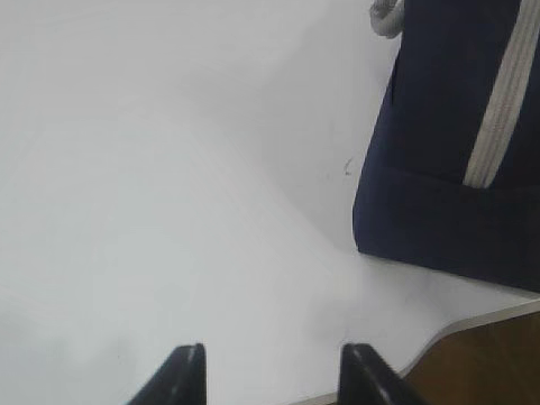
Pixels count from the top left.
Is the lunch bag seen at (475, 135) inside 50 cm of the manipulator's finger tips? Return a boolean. True
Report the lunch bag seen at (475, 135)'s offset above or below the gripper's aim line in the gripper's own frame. Up 2.1 cm
